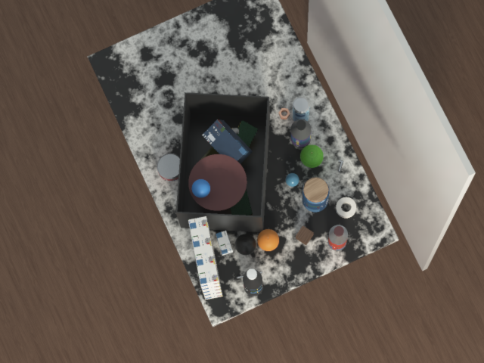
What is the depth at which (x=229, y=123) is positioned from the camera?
4.80 m

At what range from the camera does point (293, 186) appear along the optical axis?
15.521ft

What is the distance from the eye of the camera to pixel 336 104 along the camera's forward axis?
5.76 metres

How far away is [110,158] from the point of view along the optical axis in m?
5.73

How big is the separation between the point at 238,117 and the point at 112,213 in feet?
3.45

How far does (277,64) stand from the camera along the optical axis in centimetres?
484.9

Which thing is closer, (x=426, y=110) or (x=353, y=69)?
(x=426, y=110)

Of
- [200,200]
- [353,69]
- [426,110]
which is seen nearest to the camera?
[426,110]

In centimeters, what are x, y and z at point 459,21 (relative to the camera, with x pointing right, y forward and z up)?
(84.5, 582.2, 62.2)

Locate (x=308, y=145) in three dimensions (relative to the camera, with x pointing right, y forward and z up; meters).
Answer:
(0.209, 4.730, 0.113)

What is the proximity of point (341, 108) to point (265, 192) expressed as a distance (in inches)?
44.01

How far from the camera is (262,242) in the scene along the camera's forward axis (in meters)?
4.65

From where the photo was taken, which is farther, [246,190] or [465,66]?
[465,66]

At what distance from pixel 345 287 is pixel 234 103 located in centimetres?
118.5

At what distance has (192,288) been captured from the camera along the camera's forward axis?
5.61 metres

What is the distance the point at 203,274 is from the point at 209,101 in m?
0.59

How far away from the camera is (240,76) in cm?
484.4
